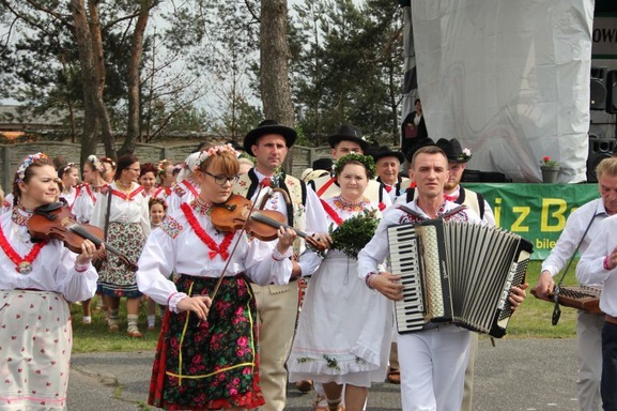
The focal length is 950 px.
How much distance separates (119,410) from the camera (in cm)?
718

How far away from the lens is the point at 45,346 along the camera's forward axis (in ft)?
15.6

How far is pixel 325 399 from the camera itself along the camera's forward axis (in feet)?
22.9

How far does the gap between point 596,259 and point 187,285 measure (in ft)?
7.21

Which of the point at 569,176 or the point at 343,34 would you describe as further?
the point at 343,34

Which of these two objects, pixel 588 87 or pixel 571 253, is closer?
pixel 571 253

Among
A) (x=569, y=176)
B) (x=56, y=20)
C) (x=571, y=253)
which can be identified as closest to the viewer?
(x=571, y=253)

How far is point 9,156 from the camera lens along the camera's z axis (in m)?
29.6

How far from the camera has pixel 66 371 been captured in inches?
192

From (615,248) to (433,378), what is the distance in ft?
3.79

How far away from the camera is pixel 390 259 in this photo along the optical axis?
184 inches

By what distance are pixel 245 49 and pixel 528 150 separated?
16.0 m

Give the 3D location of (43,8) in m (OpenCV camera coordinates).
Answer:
(-6.03, -4.49, 21.90)

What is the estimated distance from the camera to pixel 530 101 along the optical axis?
1656cm

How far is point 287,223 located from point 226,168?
1.77 ft

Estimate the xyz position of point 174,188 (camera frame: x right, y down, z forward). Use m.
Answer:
(-0.75, -0.09, 5.37)

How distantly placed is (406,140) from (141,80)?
62.8 feet

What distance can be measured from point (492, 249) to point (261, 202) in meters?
1.29

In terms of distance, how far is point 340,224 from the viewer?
20.7 feet

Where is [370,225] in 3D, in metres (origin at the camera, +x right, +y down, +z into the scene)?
(0.40, 0.13, 6.06)

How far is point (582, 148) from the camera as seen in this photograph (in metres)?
15.9

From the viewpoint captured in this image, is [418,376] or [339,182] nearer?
[418,376]

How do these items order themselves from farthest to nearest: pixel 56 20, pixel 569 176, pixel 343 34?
pixel 343 34 → pixel 56 20 → pixel 569 176
